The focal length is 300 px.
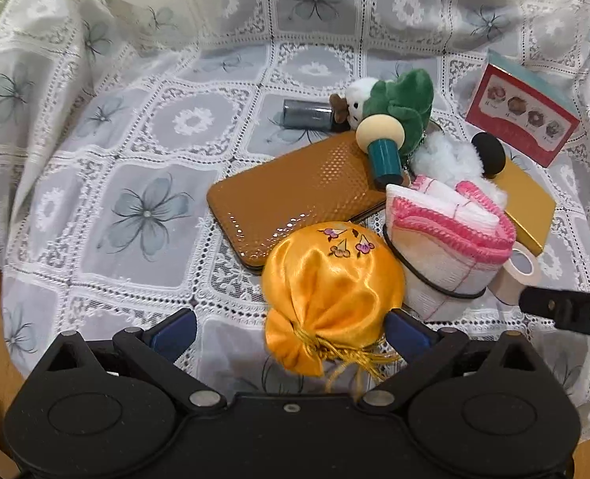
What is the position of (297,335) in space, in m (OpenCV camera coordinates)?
(0.001, 0.048, 0.142)

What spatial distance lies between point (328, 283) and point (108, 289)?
159mm

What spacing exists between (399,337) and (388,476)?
8.7cm

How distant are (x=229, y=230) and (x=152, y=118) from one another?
189 mm

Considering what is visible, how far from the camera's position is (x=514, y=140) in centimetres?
28.5

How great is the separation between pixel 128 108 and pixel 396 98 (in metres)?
0.292

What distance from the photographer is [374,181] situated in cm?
20.6

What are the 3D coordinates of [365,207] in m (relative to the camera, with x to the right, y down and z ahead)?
(0.051, -0.023, 0.210)

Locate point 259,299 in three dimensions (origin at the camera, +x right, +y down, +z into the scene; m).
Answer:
(-0.023, 0.038, 0.185)

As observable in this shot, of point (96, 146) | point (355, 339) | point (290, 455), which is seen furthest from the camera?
point (96, 146)

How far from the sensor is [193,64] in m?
0.341

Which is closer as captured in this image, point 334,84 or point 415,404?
point 415,404

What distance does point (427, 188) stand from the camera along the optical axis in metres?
0.157

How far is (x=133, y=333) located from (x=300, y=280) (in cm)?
8.4

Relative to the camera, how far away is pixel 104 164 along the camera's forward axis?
9.31 inches

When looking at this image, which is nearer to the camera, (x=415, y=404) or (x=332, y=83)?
(x=415, y=404)

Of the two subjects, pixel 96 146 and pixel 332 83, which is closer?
pixel 96 146

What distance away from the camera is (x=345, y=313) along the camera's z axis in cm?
13.8

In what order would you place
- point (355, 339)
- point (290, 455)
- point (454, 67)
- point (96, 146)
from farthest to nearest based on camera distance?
1. point (454, 67)
2. point (96, 146)
3. point (355, 339)
4. point (290, 455)

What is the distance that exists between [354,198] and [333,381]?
12.8 centimetres

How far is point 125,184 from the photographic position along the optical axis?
228 mm

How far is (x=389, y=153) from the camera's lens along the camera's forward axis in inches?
7.87

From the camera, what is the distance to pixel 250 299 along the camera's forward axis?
0.604ft
